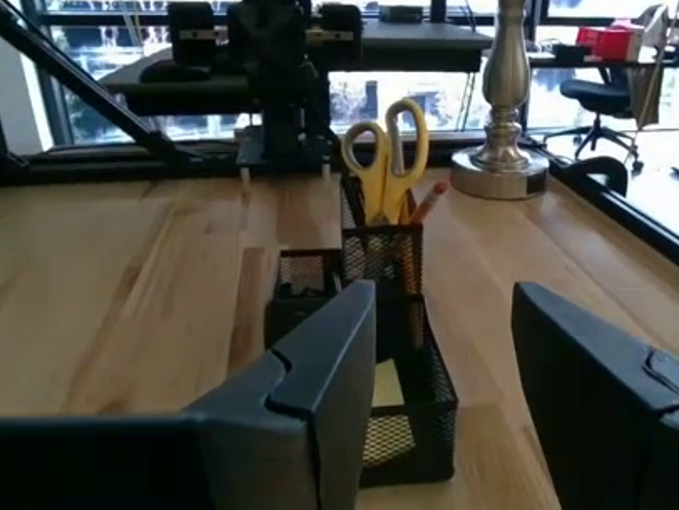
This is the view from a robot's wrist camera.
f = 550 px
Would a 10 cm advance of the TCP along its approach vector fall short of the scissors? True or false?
True.
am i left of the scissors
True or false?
False.
